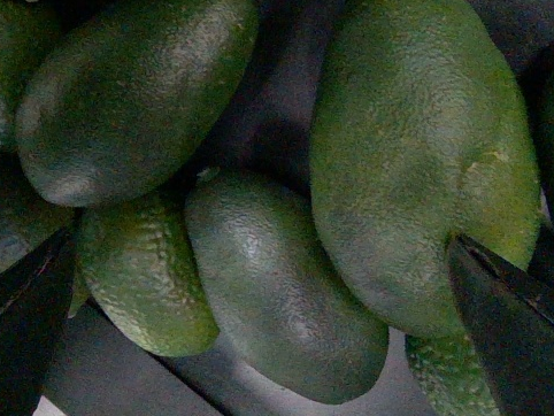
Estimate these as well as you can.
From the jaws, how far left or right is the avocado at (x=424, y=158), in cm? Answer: Estimate: 3 centimetres to the right.
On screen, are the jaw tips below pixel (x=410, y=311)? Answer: No.
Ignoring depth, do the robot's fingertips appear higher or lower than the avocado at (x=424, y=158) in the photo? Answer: In the photo, the robot's fingertips appear lower than the avocado at (x=424, y=158).
